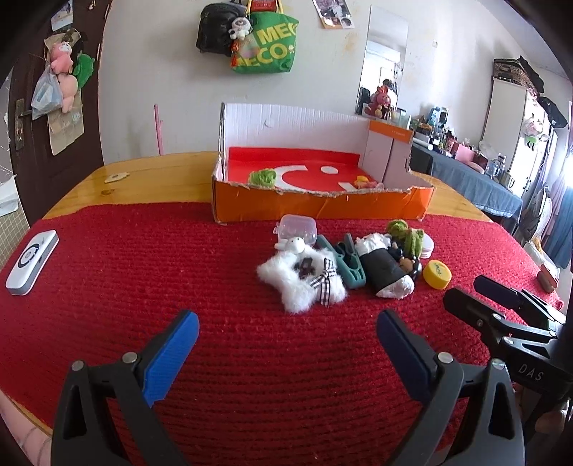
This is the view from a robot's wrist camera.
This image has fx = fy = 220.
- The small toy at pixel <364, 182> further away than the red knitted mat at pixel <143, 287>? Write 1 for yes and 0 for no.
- 1
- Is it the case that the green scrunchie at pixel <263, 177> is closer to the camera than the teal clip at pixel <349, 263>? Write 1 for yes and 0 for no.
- 0
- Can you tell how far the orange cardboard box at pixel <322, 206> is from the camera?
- 21.3 centimeters
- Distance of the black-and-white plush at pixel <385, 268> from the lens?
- 15.9 centimeters
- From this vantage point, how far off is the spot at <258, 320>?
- 13.5 centimeters
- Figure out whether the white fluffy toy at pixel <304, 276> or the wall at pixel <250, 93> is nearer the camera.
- the white fluffy toy
